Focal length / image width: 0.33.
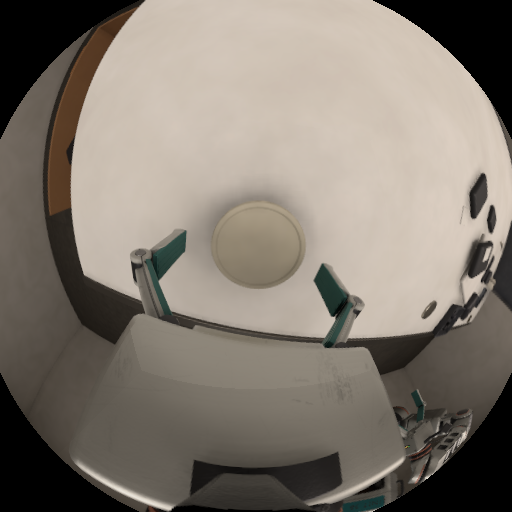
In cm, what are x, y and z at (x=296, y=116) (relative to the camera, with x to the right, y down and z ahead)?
(5.0, -17.4, 15.7)

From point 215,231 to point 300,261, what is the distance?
9.5 centimetres

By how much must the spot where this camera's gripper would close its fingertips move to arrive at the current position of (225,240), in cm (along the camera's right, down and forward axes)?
(-2.9, -1.7, -0.1)

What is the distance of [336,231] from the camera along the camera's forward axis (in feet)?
0.735

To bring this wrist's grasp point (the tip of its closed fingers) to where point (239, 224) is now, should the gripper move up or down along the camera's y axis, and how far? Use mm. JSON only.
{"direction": "up", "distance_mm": 32}

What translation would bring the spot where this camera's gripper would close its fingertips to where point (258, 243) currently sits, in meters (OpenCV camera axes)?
(0.004, -0.014, 0.000)

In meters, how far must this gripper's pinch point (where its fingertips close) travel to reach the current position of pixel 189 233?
0.113

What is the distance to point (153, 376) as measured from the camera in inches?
1.18

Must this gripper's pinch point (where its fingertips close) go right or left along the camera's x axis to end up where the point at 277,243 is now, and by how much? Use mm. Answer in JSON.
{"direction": "right", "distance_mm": 24}

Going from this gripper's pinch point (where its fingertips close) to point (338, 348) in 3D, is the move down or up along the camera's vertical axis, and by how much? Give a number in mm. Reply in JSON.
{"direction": "down", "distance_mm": 36}

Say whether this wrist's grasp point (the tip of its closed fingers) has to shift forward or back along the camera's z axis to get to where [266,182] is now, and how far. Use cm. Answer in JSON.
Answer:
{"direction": "forward", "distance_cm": 2.5}

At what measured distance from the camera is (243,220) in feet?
0.532

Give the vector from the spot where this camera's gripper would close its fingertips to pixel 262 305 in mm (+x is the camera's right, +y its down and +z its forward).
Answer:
(13, 85, 112)

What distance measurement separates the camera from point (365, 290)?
27.3 centimetres

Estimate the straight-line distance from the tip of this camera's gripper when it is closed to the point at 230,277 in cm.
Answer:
4.0

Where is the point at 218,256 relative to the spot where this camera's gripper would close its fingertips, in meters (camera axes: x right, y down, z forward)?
(-0.038, 0.000, 0.007)

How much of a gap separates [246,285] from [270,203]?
3.78 inches

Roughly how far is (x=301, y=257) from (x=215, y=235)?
0.093m

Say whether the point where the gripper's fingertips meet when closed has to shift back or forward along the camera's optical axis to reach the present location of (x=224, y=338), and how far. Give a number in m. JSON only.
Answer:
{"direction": "back", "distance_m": 0.123}

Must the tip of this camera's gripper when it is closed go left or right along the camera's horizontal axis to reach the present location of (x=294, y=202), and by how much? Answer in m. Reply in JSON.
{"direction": "right", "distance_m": 0.052}
